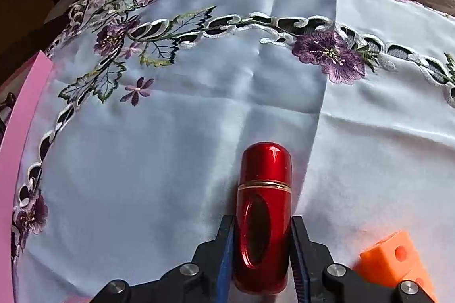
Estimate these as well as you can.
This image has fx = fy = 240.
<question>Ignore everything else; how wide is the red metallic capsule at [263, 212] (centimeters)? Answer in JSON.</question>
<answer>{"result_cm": 2.5}</answer>
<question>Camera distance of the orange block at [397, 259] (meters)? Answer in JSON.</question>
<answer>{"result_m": 0.093}</answer>
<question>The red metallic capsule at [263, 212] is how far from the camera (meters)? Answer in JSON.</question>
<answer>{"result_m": 0.106}</answer>
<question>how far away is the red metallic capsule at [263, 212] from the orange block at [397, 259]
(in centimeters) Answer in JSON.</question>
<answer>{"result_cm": 6.7}</answer>
